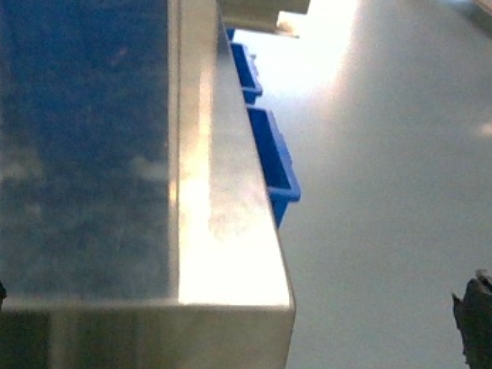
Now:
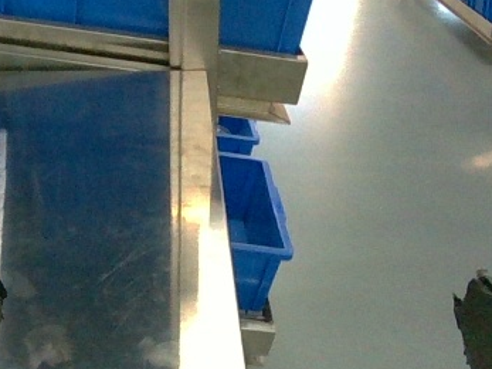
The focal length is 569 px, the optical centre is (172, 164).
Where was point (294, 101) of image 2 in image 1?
[302, 10]
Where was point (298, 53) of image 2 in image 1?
out of view
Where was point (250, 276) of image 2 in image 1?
hidden
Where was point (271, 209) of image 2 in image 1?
[276, 154]
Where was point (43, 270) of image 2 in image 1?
[14, 105]
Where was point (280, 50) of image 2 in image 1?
out of view
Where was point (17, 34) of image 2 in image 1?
out of view
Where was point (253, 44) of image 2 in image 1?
out of view
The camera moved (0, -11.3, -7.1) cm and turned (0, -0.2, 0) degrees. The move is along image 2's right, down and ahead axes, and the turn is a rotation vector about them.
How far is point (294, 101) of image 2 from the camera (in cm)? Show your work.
Match in image 1: (302, 10)
Lens distortion: small
Without the rotation = (302, 10) rotated by (0, 0.2, 0) degrees = (304, 10)
Parallax in y = 10 - 101 = -91 px
Pixels from centre = 10 - 164 = -154 px
Depth = (focal length * move down - pixels from centre * move ahead) / parallax = (569 * (-11.3) - (-154) * (-7.1)) / (-91) = (-6429.7 - 1093.4) / (-91) = -7523.1 / (-91) = 82.7 cm
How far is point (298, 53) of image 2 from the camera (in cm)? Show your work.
Match in image 1: out of view, so can't triangulate
Estimated depth: about 81.7 cm
